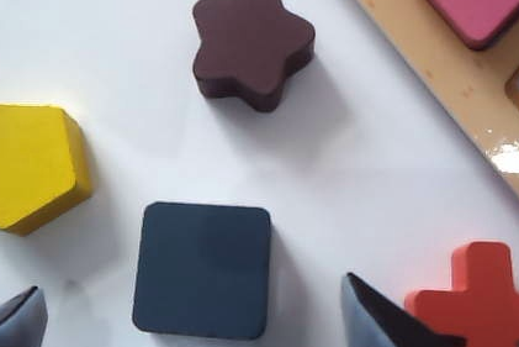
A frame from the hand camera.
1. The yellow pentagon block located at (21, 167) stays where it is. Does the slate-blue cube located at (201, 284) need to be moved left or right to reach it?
left
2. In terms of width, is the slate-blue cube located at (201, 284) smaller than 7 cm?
yes
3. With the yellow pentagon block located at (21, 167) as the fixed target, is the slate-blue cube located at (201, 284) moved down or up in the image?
up
